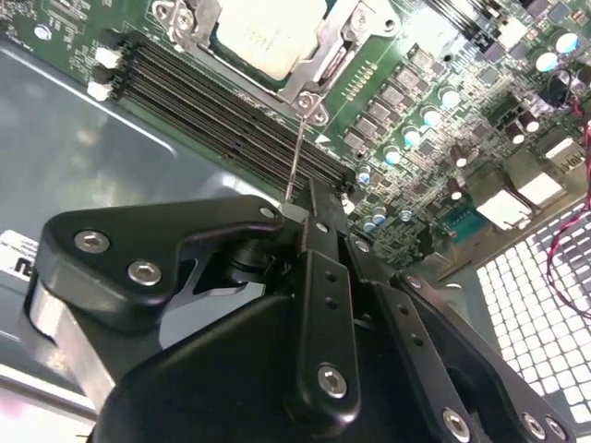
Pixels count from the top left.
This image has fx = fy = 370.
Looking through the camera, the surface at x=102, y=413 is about 52 mm away.
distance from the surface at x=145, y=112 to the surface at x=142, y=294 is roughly 178 mm
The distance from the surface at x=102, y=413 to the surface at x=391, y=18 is 182 mm.
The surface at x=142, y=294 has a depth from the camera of 66 mm.
